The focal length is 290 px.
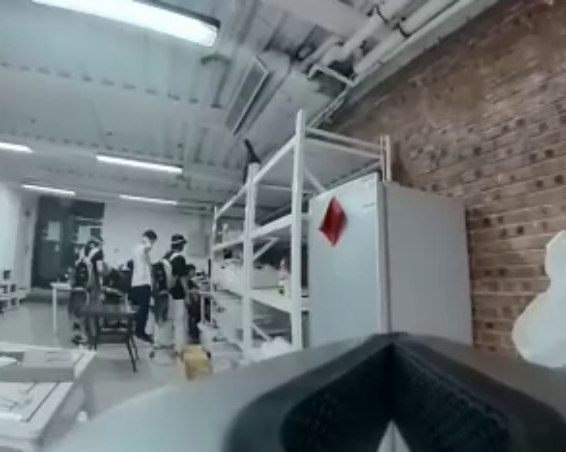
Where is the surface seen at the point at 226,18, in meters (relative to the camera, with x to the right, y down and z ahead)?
(-0.456, -1.346, 1.737)

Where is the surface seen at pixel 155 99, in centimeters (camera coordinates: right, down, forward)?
(-137.1, -124.7, 292.9)

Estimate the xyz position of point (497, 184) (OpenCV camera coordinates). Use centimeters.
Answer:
(91.3, -17.2, 101.2)

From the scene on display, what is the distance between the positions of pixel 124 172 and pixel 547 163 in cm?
483.2

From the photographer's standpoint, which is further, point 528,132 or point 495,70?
point 495,70

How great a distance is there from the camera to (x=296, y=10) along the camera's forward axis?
155.3cm

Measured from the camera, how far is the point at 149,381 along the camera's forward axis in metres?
2.656

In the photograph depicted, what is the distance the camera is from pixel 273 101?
2372 mm

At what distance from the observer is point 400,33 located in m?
1.321

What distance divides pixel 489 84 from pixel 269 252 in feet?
6.374

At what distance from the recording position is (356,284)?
987mm

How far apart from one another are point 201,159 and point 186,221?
1.038 metres

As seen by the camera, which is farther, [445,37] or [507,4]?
[445,37]

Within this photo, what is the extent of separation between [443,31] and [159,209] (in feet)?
14.631

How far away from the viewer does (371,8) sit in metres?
1.586

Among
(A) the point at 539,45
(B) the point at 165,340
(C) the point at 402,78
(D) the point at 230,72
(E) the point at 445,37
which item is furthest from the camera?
(B) the point at 165,340

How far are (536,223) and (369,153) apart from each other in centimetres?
103.5

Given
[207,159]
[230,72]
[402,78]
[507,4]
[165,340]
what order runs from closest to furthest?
1. [507,4]
2. [402,78]
3. [230,72]
4. [165,340]
5. [207,159]

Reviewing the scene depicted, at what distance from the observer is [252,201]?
2230 mm

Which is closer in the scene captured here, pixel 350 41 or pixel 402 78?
pixel 350 41

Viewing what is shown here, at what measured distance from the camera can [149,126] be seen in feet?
11.330

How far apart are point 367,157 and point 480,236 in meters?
0.839

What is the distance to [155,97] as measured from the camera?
292.4 cm
